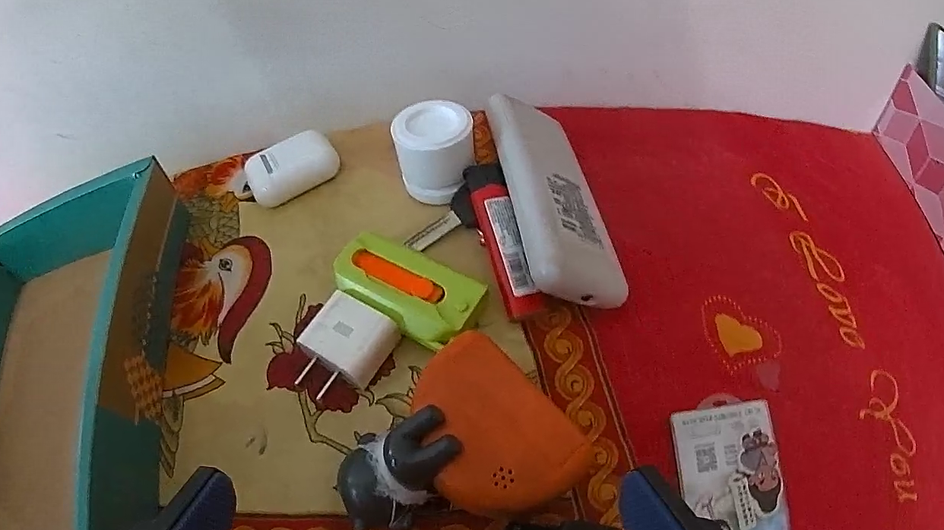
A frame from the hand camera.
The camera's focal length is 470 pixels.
How wide is the white cup located at x=434, y=131 from the gripper's point of view? Roughly is fine. Spell it out.
Four centimetres
what is distance of the white cup located at x=434, y=131 to the camera
Roughly is fine. Spell it out.
Twenty-two centimetres
